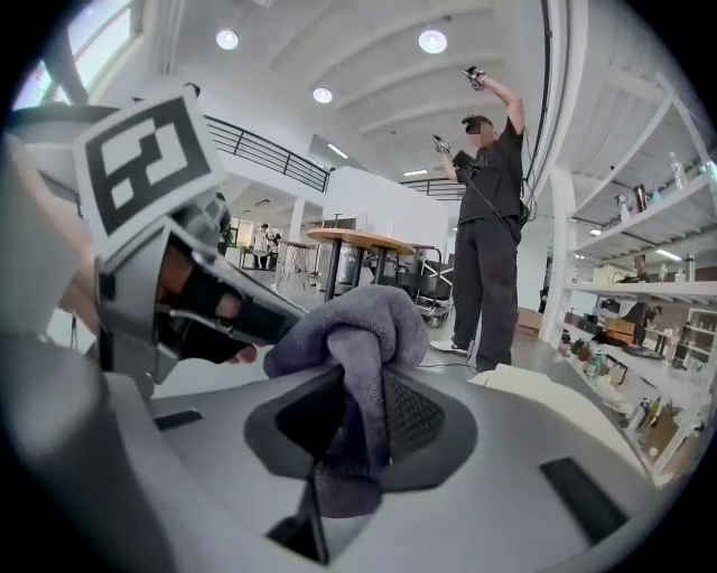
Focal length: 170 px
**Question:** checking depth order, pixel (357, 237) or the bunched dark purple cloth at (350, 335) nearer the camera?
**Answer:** The bunched dark purple cloth at (350, 335).

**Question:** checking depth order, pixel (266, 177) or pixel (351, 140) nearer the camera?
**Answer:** Pixel (266, 177).

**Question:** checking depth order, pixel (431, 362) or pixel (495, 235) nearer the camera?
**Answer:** Pixel (495, 235).

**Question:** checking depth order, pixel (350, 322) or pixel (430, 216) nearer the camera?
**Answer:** Pixel (350, 322).

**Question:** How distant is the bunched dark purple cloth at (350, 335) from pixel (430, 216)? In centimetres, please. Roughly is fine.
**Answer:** 371 cm.

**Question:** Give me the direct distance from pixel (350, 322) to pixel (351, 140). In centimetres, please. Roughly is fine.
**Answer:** 730 cm.

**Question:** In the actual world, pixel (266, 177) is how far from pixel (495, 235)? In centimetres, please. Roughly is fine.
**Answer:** 517 cm.

